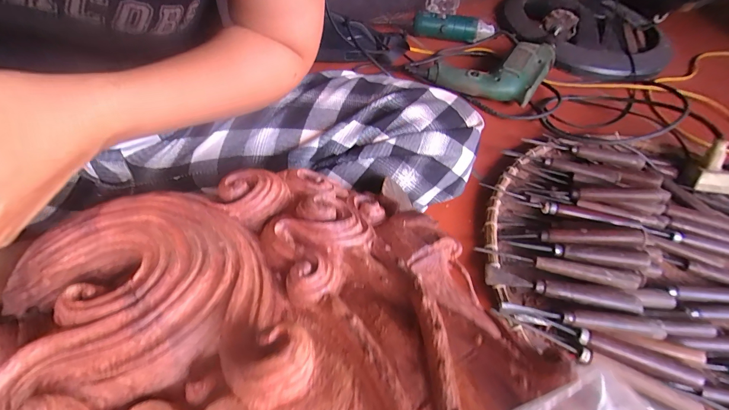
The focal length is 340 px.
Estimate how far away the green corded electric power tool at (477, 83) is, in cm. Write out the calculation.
Edge pixels: (418, 75), (552, 45)
Physical size parallel to the image plane ≈ 25.9 cm
Apparent size = √((552 - 418)² + (75 - 45)²) = 137 px
Distance = focal length · physical size / apparent size = 340 · 25.9 / 137 = 64.3 cm
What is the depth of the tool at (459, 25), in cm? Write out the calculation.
Edge pixels: (413, 22), (495, 32)
Physical size parallel to the image plane ≈ 18.0 cm
Apparent size = √((495 - 413)² + (32 - 22)²) = 83 px
Distance = focal length · physical size / apparent size = 340 · 18.0 / 83 = 73.7 cm
